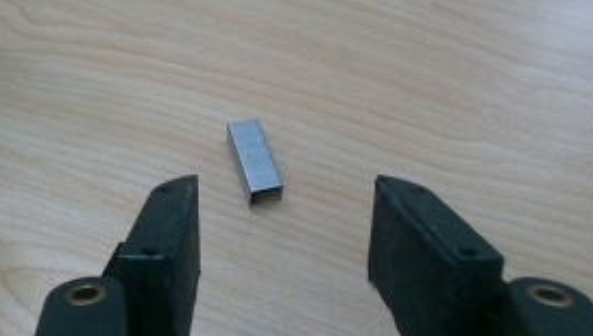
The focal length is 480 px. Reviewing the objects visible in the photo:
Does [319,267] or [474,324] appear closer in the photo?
[474,324]

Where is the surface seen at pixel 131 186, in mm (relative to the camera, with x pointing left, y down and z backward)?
(63, 7, -176)

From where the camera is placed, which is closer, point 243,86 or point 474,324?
point 474,324

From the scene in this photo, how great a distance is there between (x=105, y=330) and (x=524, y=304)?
5.6 cm

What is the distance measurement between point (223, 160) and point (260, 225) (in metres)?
0.034

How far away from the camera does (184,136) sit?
194 mm

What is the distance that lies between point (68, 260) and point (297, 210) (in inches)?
3.28

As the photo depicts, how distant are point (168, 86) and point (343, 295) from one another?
0.121 m

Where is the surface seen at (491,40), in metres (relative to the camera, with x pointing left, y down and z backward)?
(-0.100, -0.066, -0.258)

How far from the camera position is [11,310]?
0.463 ft

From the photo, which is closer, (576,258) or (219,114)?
(576,258)

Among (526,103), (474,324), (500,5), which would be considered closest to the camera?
(474,324)

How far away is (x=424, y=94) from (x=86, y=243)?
159mm

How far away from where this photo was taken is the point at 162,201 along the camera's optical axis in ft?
0.292

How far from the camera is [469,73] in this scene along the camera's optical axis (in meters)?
0.239

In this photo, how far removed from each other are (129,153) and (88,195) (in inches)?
0.95

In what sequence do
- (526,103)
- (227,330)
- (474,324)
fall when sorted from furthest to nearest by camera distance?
(526,103)
(227,330)
(474,324)

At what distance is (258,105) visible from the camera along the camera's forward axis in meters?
0.210

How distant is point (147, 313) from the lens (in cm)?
7.1

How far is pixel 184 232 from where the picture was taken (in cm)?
8.1

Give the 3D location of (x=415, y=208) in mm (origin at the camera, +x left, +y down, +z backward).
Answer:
(-21, 7, -88)

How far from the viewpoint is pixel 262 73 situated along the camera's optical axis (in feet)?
0.733

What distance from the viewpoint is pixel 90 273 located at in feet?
0.500
